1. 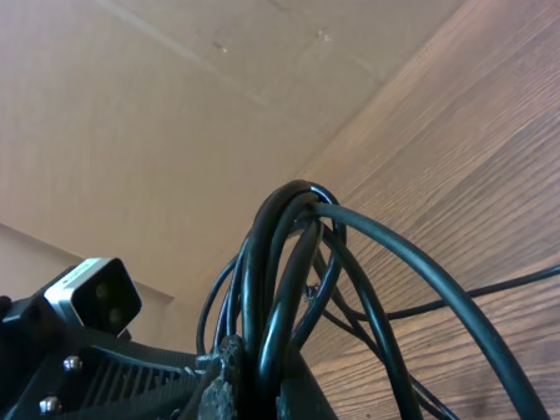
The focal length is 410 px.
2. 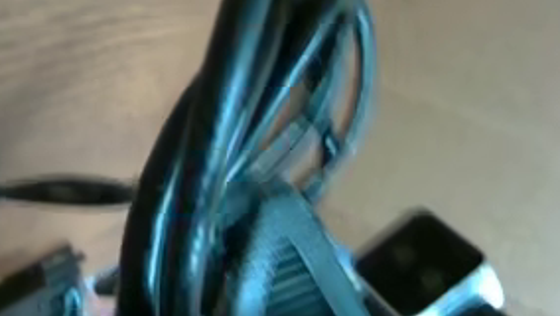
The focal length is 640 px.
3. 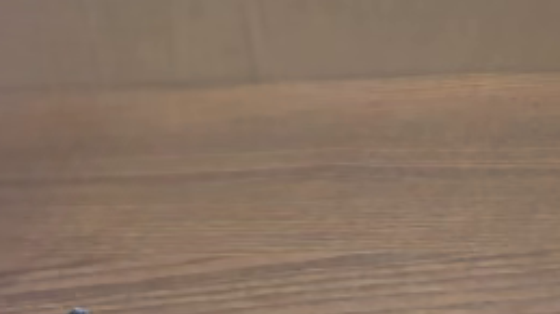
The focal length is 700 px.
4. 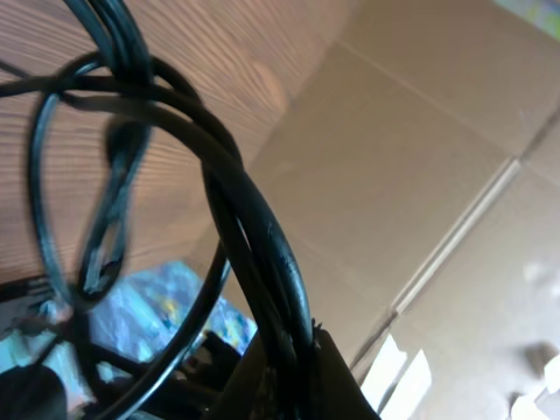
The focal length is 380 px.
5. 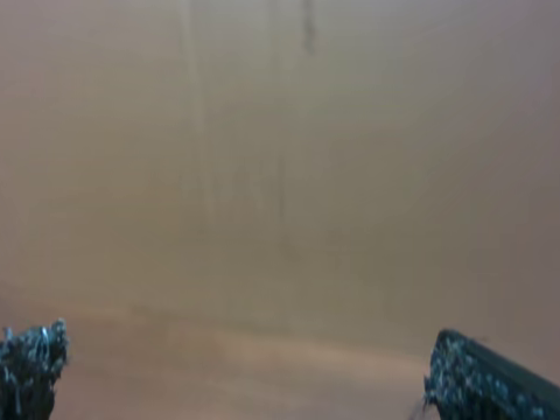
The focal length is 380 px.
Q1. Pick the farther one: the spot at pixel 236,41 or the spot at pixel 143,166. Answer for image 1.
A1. The spot at pixel 143,166, by depth.

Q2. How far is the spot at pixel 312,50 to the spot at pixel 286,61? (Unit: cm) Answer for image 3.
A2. About 2.7 cm.

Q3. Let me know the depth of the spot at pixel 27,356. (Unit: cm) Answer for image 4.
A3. The camera is 46.5 cm from the spot at pixel 27,356.

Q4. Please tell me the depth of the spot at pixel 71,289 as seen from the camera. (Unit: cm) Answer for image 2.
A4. Around 50.1 cm.

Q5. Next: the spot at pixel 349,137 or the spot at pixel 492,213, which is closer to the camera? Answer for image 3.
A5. The spot at pixel 492,213, by the look of it.

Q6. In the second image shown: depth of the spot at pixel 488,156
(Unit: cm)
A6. The spot at pixel 488,156 sits about 76.7 cm away.

